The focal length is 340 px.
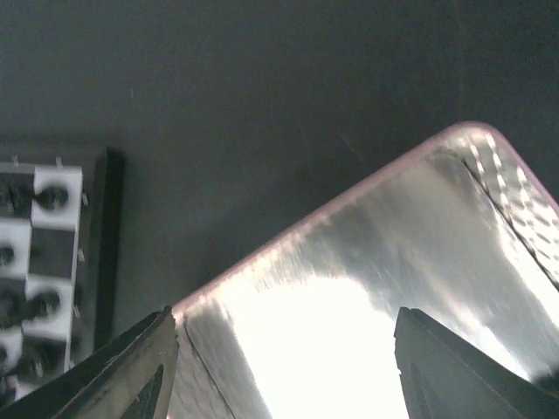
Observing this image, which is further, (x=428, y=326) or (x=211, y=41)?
(x=211, y=41)

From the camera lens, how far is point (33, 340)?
0.20m

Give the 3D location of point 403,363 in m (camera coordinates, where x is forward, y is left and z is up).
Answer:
(0.089, -0.034, -0.040)

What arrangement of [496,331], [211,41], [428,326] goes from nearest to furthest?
[428,326] < [496,331] < [211,41]

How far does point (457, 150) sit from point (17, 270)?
25.1 cm

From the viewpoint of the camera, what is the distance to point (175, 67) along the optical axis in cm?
19.9

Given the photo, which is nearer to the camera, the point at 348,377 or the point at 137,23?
the point at 348,377

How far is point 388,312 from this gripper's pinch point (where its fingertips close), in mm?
93

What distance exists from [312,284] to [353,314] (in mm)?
26

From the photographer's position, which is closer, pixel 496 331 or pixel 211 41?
pixel 496 331

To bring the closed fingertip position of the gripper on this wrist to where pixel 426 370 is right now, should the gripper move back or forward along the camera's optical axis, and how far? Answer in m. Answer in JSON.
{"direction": "back", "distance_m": 0.019}

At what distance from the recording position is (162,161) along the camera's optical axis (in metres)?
0.20

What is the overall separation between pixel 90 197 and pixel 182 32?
4.30 inches

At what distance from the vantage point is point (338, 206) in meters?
0.18

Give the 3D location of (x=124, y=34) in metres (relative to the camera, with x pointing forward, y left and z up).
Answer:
(0.206, 0.092, 0.107)

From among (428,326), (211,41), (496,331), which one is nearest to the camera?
(428,326)

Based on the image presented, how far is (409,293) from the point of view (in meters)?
0.17

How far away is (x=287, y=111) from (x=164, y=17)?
0.10 metres

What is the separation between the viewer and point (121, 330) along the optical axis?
0.659 ft

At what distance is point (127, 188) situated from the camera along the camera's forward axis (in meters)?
0.20

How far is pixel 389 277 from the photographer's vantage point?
0.559 ft

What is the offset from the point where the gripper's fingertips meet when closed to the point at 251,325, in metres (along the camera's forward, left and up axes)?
(0.088, 0.016, -0.029)

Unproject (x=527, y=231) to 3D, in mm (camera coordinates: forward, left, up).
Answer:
(159, -118, -10)

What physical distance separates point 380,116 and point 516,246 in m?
0.09

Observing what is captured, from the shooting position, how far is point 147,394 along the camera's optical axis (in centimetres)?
7.9

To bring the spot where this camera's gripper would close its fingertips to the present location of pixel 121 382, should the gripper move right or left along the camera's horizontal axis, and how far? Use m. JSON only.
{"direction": "left", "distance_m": 0.032}

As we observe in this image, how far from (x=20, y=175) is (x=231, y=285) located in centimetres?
14.2
